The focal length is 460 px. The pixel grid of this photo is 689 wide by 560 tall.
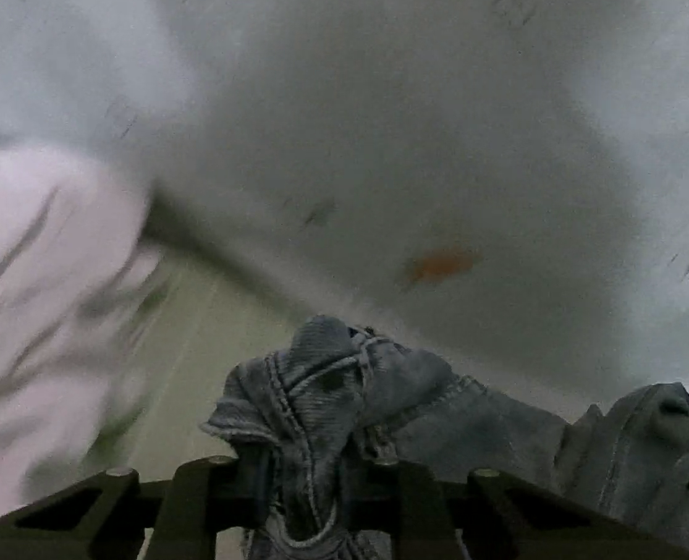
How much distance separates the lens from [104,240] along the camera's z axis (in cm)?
35.9

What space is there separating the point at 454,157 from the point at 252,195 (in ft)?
0.604

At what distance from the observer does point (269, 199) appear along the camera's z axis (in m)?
0.415

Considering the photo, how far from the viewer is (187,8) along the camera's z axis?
1.022ft

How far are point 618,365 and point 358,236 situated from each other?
344 mm

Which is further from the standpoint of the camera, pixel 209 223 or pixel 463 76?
pixel 209 223

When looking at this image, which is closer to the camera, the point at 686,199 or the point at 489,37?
the point at 489,37

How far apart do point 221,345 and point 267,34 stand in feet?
0.885

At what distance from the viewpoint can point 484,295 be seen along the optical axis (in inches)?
17.37

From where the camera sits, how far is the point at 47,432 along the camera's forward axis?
225mm

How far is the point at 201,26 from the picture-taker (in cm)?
32.0

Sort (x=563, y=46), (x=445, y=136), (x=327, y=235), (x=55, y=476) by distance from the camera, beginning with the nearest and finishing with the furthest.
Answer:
1. (x=55, y=476)
2. (x=563, y=46)
3. (x=445, y=136)
4. (x=327, y=235)

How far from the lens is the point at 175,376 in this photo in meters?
0.359

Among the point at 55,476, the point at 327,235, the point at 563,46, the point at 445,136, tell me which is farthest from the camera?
the point at 327,235

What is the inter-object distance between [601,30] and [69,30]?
452mm

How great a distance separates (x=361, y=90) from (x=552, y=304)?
0.908 feet

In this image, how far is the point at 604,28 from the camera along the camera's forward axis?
26.8 centimetres

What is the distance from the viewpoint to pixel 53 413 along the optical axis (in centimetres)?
23.5

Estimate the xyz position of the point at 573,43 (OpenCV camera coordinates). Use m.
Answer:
(0.172, -0.179, 0.280)

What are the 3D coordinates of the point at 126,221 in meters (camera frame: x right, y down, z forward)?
(-0.199, -0.057, 0.390)

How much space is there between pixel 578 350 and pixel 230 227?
39.4 cm

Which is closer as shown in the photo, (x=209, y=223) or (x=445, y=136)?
(x=445, y=136)

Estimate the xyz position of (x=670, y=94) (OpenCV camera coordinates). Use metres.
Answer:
(0.274, -0.161, 0.291)
